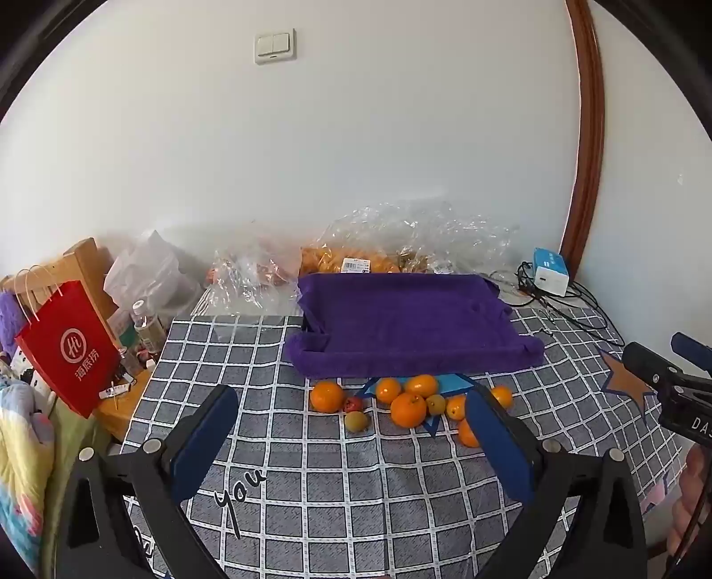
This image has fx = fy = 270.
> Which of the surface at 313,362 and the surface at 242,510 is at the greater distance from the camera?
The surface at 313,362.
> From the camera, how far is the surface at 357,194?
About 577 millimetres.
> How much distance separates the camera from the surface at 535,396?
About 310 millimetres.
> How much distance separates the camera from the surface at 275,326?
About 432 millimetres.
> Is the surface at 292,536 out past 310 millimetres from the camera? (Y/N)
N.
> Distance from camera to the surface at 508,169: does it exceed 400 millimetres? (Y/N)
Y.
